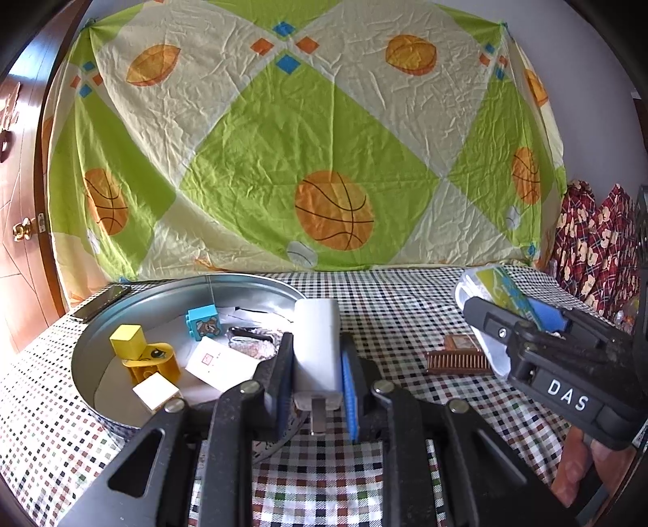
**Suppose the frame gets spun around a half turn. Would the white plug-in charger block at (x=316, y=328) then be to the left or right of the blue block at (x=203, y=322)?**
left

**Would sliding the white plug-in charger block at (x=316, y=328) rightward in the image start closing the horizontal gap to the blue block at (x=203, y=322)?**
no

